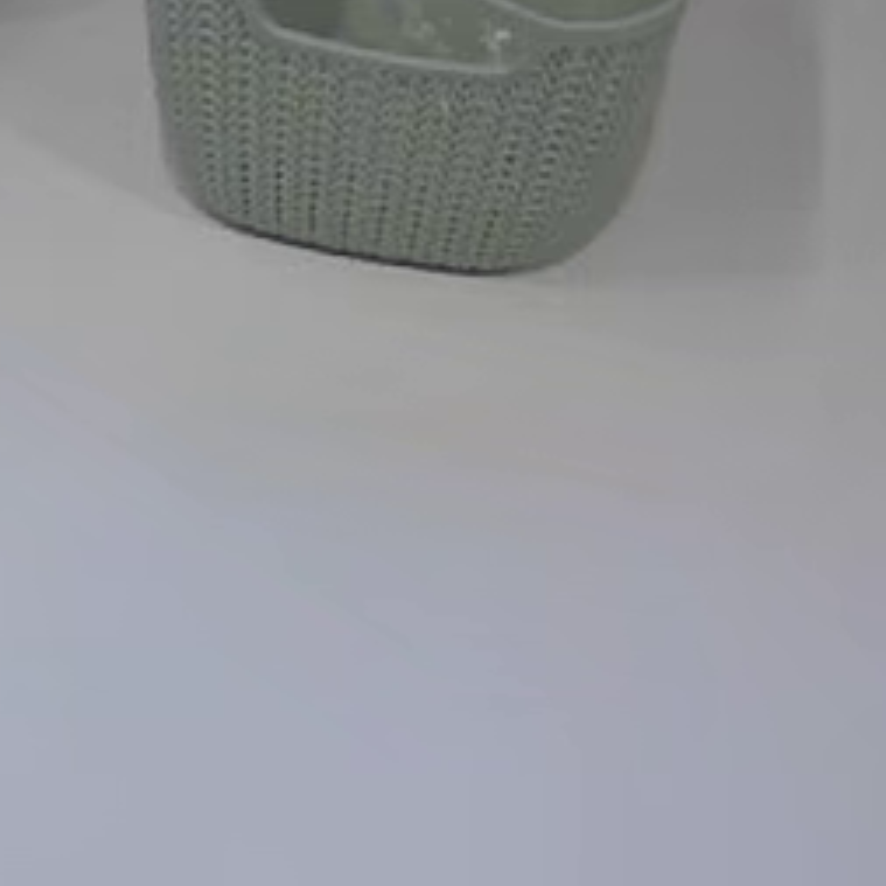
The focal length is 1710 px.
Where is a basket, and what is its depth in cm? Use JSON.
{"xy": [407, 68], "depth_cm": 45.1}
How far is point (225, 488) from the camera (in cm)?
45.0
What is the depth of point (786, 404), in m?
0.482
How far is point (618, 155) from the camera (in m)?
0.488
